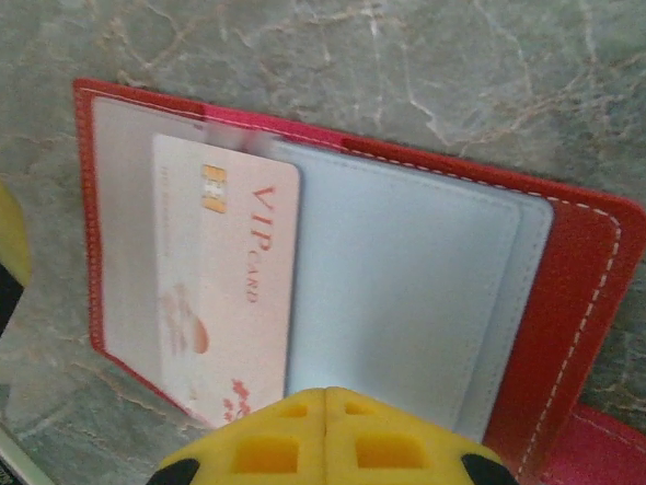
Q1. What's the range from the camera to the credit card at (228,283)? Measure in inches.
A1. 5.0 inches

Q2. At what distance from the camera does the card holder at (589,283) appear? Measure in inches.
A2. 3.0 inches

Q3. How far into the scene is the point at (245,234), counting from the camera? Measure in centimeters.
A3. 11.8 centimeters

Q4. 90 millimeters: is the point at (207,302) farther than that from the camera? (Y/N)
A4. Y

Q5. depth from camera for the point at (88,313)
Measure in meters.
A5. 0.185 meters

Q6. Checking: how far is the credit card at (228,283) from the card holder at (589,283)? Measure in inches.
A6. 3.6 inches

